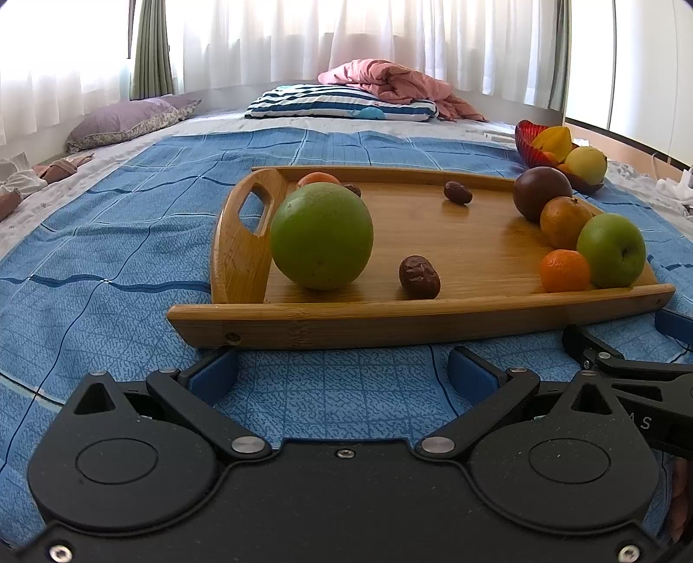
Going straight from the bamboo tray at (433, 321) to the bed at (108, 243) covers 28 cm.
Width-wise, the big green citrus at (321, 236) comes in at 6 cm.
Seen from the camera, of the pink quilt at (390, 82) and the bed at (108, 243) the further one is the pink quilt.
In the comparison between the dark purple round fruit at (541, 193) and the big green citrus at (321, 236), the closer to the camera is the big green citrus.
